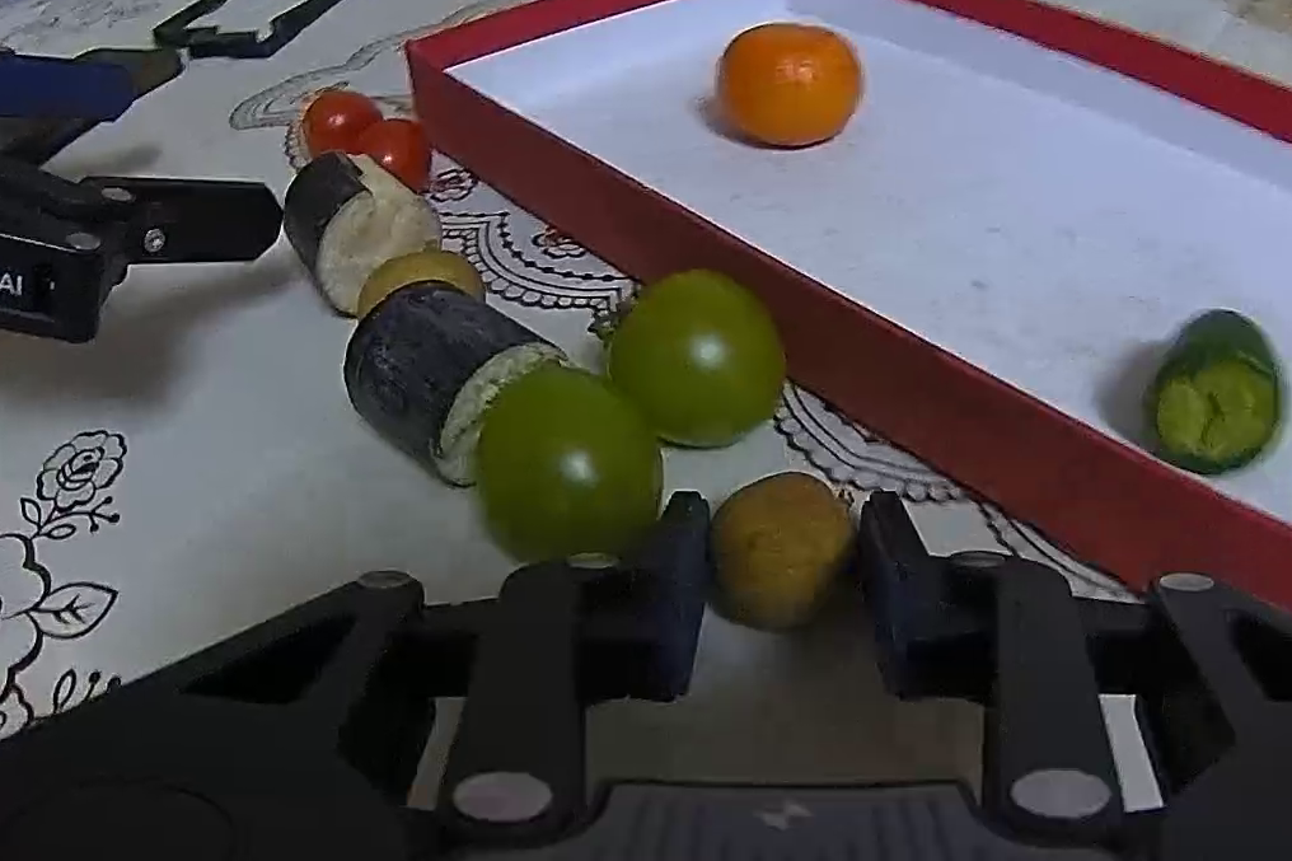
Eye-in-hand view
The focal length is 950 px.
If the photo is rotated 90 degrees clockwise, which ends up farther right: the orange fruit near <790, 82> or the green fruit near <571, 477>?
the orange fruit
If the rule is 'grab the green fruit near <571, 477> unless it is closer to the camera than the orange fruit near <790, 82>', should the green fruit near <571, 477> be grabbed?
no
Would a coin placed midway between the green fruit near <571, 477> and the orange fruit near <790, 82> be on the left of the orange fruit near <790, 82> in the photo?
yes
